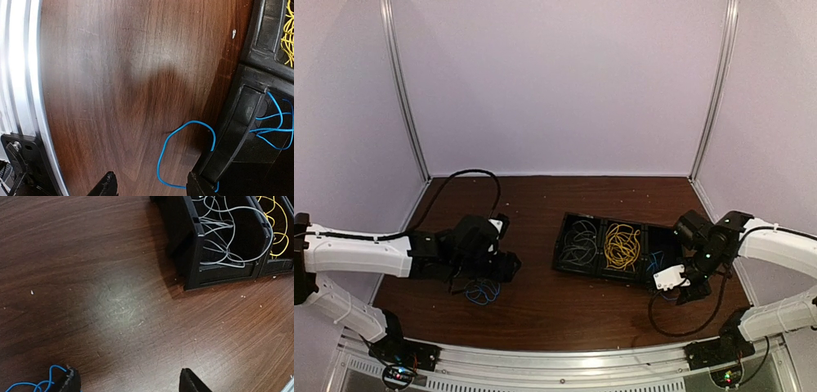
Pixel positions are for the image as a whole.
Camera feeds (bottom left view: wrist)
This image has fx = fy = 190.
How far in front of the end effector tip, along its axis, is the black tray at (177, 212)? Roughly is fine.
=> Around 166mm.
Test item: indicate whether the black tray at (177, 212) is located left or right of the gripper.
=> Right.
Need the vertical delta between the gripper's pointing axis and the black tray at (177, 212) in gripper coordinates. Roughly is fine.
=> Up by 73mm.
